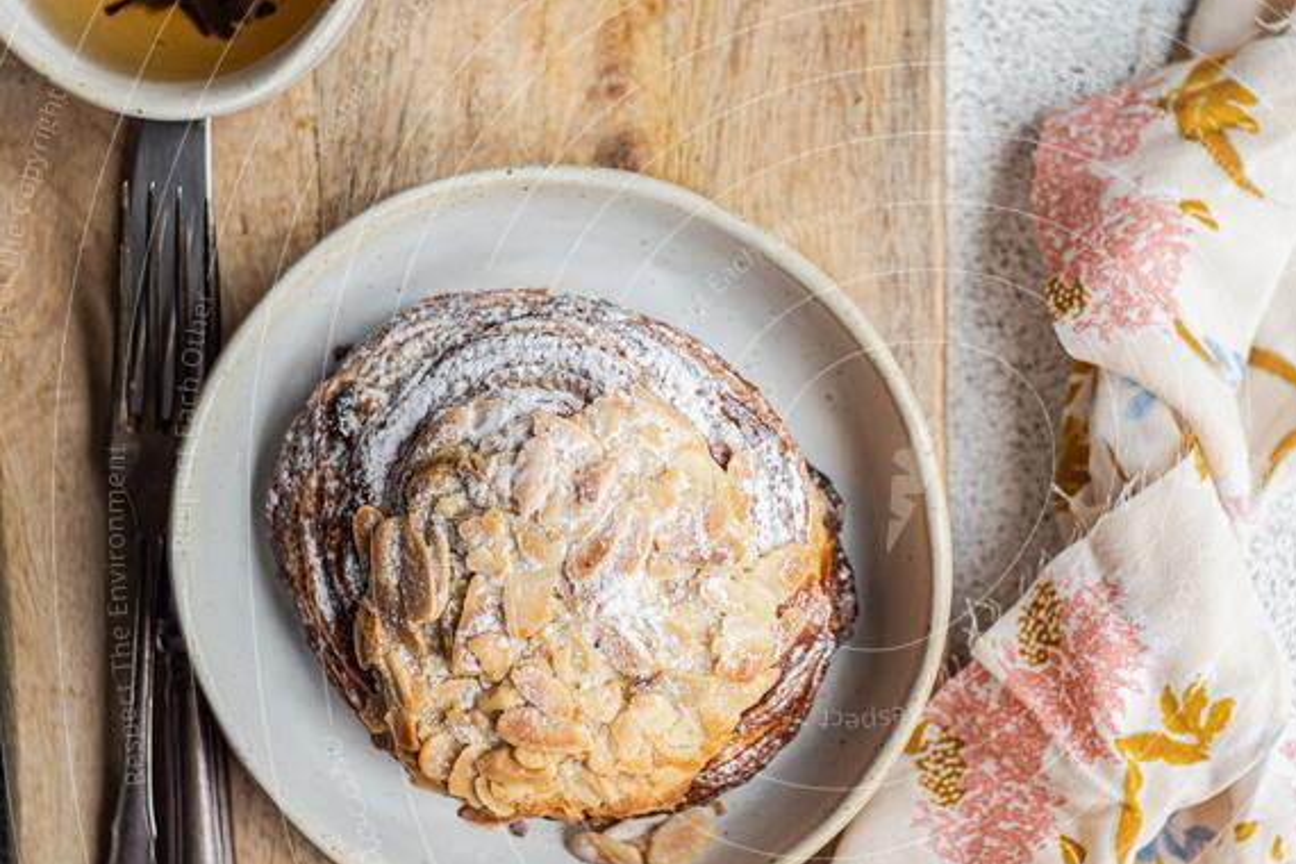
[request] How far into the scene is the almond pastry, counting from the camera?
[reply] ~45.2 cm
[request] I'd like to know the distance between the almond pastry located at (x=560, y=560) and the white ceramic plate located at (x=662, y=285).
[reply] ~8.5 cm
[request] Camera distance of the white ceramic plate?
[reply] ~50.9 cm
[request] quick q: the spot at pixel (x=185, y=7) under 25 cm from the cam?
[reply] No
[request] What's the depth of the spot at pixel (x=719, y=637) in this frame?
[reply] ~45.9 cm
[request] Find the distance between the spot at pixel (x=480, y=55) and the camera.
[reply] ~51.5 cm
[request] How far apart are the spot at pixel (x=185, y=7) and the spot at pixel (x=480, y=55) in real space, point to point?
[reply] ~6.4 cm
